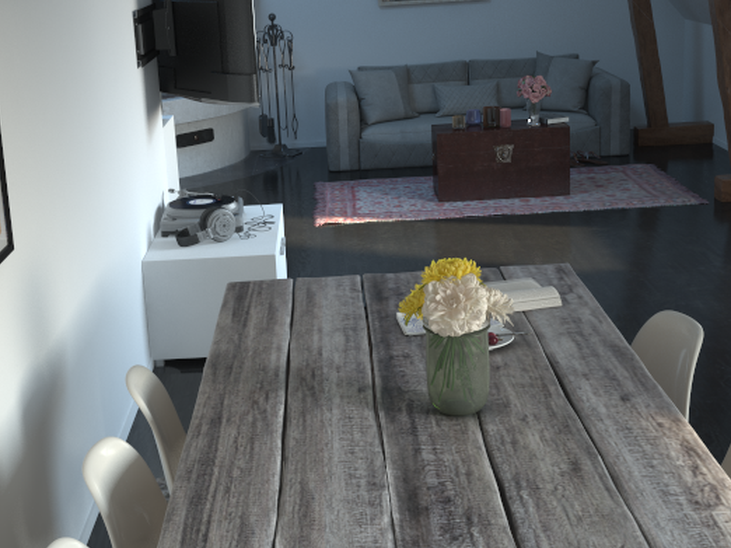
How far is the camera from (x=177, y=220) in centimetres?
595

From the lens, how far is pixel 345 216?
847cm

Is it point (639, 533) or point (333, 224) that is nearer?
point (639, 533)

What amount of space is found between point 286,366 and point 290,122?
26.7 ft

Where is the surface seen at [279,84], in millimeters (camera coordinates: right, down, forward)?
(-779, -1704, 11156)

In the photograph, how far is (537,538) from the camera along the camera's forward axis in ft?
7.60

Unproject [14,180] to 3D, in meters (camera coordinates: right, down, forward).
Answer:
(-0.97, -0.26, 3.38)

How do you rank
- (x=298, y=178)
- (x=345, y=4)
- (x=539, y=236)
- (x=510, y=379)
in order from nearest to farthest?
1. (x=510, y=379)
2. (x=539, y=236)
3. (x=298, y=178)
4. (x=345, y=4)

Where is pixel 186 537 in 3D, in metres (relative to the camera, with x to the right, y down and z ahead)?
(-0.34, 0.50, 2.37)

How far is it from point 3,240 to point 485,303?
126cm

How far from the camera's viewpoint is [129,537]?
2779mm

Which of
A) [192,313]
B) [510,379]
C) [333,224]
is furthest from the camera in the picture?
[333,224]

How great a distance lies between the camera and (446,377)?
9.35ft

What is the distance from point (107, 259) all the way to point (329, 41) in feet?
22.1

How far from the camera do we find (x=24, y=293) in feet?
11.2

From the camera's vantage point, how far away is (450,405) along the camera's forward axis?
2869mm

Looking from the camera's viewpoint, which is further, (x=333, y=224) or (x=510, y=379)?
(x=333, y=224)

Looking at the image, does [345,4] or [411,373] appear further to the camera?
[345,4]

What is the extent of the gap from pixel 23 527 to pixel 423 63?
8.41m

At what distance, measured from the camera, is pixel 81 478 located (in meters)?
4.05

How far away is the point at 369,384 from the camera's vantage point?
3.13 m

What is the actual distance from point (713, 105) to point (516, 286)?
7.20m

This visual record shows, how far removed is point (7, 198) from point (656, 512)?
5.90 ft
